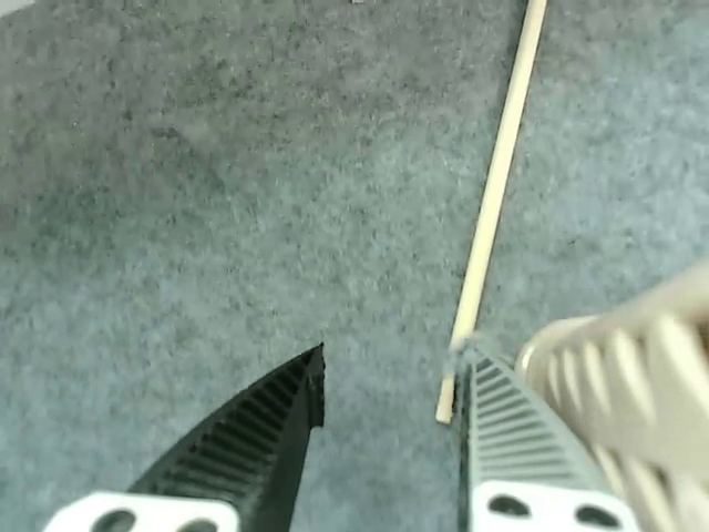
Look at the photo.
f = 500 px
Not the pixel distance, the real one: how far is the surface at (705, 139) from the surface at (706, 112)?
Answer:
Best guess: 8mm.
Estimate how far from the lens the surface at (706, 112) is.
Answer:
The camera is 143mm from the surface at (706, 112).
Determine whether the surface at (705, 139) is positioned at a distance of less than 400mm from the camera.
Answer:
yep
